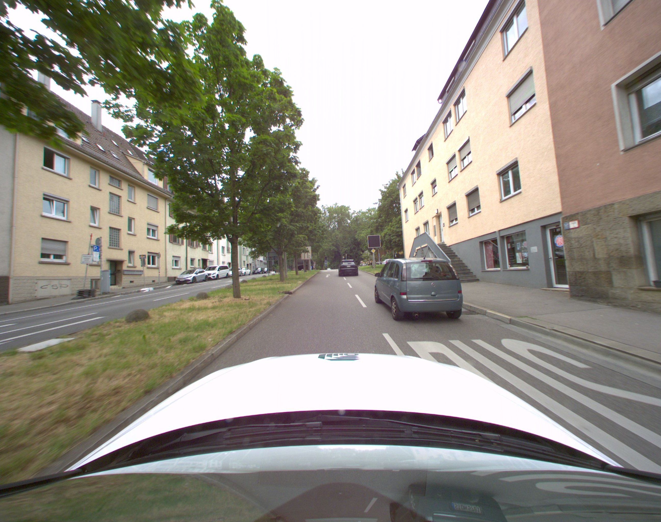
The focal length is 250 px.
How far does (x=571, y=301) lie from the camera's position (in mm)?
6548

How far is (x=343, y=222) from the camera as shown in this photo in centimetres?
7312

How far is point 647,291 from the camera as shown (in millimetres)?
5121

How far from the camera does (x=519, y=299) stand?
24.2ft

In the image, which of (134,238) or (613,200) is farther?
(134,238)

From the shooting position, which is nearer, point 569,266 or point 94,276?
point 569,266

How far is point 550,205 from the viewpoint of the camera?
829 cm

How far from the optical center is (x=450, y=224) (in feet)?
53.5

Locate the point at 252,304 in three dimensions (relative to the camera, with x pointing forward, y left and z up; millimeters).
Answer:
(8101, 2702, -1462)

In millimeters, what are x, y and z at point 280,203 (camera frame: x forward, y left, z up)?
(10131, 2239, 2265)

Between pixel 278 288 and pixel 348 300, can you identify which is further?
pixel 278 288

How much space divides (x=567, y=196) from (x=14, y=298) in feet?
86.1

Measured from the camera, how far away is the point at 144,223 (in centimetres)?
2469

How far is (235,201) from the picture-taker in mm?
9277

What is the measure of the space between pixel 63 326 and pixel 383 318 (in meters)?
8.91

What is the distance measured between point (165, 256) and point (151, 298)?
54.8 feet

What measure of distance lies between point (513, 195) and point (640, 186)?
16.4 ft

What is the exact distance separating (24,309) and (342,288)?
1609 centimetres

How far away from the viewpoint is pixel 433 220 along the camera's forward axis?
19351 millimetres

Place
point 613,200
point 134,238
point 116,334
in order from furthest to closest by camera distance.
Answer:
point 134,238 > point 613,200 > point 116,334

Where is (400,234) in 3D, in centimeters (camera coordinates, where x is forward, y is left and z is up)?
(3019, -800, 306)

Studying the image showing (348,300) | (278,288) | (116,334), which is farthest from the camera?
(278,288)

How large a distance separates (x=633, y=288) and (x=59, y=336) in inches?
506
